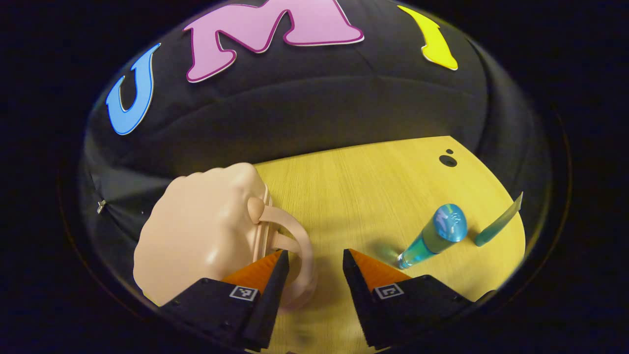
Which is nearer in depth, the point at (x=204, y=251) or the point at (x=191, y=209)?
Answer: the point at (x=204, y=251)
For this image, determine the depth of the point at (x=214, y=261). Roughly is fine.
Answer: 11 cm
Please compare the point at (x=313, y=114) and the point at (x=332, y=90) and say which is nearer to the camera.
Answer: the point at (x=332, y=90)
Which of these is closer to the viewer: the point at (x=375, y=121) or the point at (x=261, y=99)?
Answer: the point at (x=261, y=99)
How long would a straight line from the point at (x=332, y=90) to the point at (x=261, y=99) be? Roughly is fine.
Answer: 15 cm
